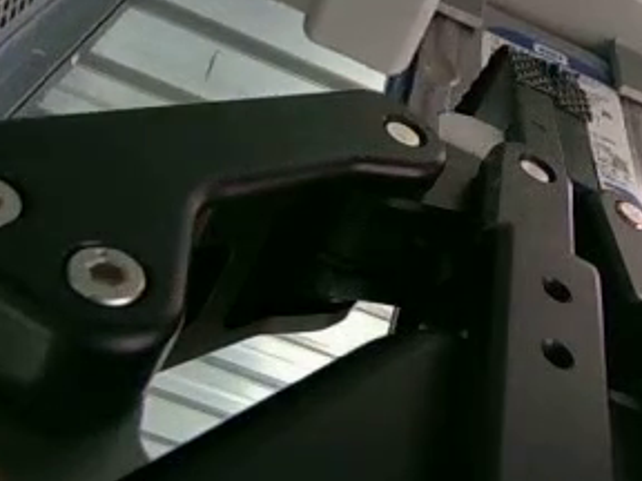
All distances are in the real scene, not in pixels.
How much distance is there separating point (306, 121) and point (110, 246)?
35 mm

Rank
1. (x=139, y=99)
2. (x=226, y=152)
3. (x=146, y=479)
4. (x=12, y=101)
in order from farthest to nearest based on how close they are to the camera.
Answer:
(x=139, y=99), (x=12, y=101), (x=226, y=152), (x=146, y=479)

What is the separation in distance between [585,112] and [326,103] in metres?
0.060

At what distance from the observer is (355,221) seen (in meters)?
0.109

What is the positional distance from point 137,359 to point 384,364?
0.023 m

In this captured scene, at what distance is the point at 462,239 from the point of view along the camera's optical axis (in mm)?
111

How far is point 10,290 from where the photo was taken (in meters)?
0.071

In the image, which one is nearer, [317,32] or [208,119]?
[208,119]

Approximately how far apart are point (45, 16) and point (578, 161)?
0.752 feet

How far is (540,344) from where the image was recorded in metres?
0.083

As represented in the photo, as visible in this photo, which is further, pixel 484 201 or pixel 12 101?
pixel 12 101

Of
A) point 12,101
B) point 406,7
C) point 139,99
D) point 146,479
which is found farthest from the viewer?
point 139,99

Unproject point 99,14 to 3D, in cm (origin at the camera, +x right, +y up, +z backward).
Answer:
(-8.0, 8.3, -33.2)

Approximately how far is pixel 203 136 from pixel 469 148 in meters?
0.047

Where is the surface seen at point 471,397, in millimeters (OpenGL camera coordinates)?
(13, -14, -78)

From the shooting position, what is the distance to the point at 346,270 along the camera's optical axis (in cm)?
11.3

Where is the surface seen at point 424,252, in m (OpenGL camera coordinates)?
(0.013, -0.002, -0.113)

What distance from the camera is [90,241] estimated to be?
0.256ft

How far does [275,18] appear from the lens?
1.270 feet

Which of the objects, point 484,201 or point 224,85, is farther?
point 224,85

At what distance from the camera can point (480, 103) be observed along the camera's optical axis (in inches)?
6.04

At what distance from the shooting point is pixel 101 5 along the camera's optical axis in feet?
1.099

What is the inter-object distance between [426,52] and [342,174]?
0.211 metres
